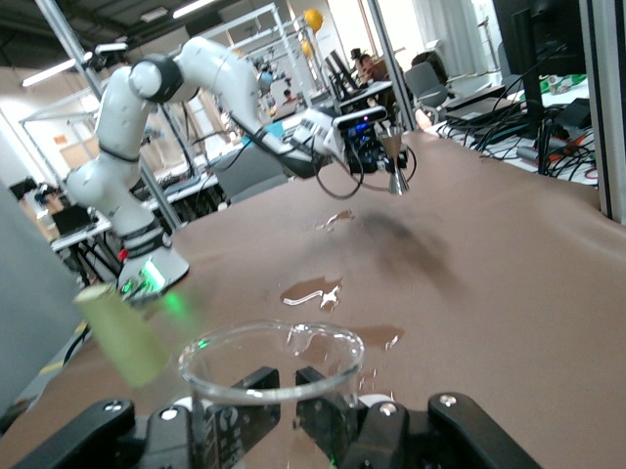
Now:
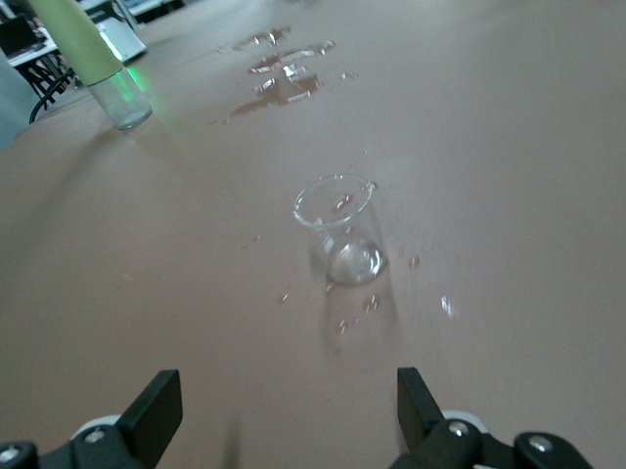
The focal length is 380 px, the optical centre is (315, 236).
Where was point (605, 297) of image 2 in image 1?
out of view
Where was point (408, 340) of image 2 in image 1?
out of view
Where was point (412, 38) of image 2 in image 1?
[501, 353]
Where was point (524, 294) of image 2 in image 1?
out of view
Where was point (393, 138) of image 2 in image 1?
out of view
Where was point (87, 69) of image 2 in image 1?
[131, 374]
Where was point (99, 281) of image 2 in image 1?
out of view
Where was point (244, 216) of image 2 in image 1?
out of view
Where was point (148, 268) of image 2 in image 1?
out of view
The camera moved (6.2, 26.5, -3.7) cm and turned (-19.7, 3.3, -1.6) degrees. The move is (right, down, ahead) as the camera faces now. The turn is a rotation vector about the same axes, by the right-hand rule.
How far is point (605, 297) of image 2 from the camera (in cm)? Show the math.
Same point in image 1: out of view, so can't triangulate
Depth by eye ~ 20.2 cm
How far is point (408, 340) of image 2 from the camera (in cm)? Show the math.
Same point in image 1: out of view, so can't triangulate
Depth by eye ~ 22.1 cm
